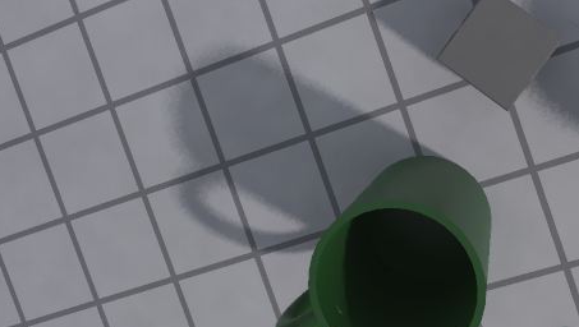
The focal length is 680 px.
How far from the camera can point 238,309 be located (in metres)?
0.38

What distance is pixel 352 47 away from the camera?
0.34 metres

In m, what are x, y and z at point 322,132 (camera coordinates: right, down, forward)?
(0.017, -0.016, 0.352)

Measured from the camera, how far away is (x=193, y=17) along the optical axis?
363 mm

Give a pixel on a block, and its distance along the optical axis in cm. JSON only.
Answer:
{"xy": [499, 47], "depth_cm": 28.1}

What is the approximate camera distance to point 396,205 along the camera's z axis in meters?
0.24

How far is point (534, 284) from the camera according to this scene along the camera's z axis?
332 mm

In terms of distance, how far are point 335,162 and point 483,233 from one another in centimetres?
10.0

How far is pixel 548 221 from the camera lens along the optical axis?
12.79 inches

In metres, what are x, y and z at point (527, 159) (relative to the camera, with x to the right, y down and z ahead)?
(0.116, -0.002, 0.323)

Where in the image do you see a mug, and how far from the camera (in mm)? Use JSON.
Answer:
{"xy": [400, 270], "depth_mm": 348}

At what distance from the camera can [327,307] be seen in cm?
26.8

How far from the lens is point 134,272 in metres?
0.40
